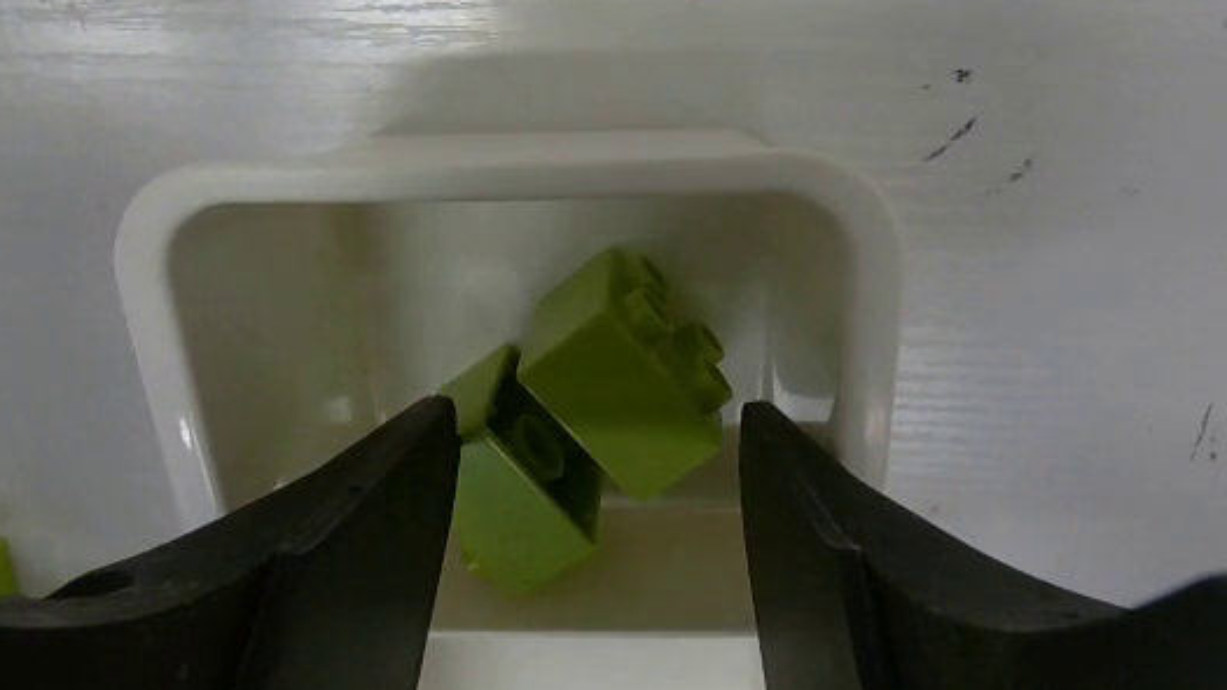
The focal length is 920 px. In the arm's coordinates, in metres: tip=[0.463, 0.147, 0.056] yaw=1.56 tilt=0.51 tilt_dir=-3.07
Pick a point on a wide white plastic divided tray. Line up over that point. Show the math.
Wide white plastic divided tray: at (307, 295)
Where the gripper would land: (594, 419)
Error right in the picture ≈ -0.051 m
Error up in the picture ≈ 0.015 m
Picture right, in the arm's axes = (cos(yaw), sin(yaw)) = (cos(1.56), sin(1.56)) = (0.011, 1.000)
Picture up, in the arm's axes = (-sin(yaw), cos(yaw)) = (-1.000, 0.011)
Move = error right * picture right + error up * picture up = -0.051 * (0.011, 1.000) + 0.015 * (-1.000, 0.011) = (-0.016, -0.051) m
New position = tip + move = (0.463, 0.147) + (-0.016, -0.051) = (0.447, 0.096) m
Length of the move = sqrt((-0.016)^2 + (-0.051)^2) = 0.053 m
Lined up before the move (within 0.02 m)? 0.053 >= 0.02, so no
